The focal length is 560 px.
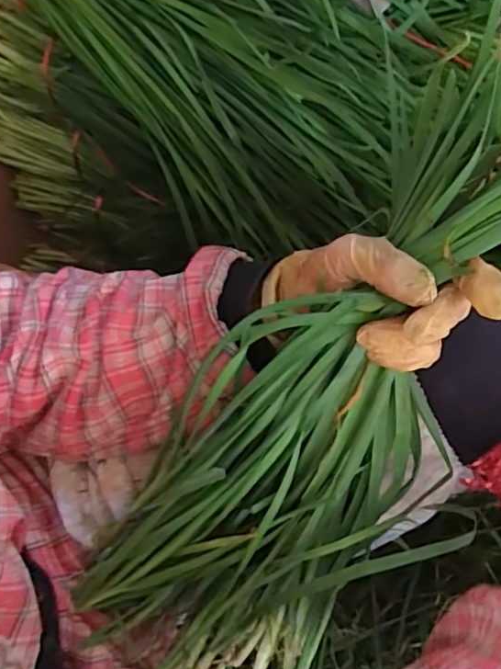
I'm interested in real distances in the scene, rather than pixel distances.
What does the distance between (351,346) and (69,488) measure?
0.212 m

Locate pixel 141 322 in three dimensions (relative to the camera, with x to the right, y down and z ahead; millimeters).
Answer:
(-56, -9, 354)

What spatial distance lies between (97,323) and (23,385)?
53 millimetres

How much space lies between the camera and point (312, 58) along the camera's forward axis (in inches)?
18.61

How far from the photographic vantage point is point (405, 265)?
0.883 ft

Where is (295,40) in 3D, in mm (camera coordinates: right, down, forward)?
(46, -252, 474)

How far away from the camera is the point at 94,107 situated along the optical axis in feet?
1.942

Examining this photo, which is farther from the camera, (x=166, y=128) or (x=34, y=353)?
(x=166, y=128)

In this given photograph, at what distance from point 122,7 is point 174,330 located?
0.322m

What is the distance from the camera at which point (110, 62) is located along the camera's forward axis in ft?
1.744

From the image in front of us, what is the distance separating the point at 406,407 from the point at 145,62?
0.388 meters

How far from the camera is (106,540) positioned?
1.233 ft

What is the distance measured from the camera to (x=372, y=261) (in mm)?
277

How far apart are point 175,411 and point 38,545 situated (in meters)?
0.118

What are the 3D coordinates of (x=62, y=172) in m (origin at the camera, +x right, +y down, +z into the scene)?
(-0.194, -0.186, 0.691)

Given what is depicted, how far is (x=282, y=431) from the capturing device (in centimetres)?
30.3

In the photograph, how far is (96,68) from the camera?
55.0 centimetres

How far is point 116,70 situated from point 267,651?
19.01 inches

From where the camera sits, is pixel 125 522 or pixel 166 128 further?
pixel 166 128

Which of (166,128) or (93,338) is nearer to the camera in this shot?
(93,338)

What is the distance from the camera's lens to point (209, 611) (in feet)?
1.095
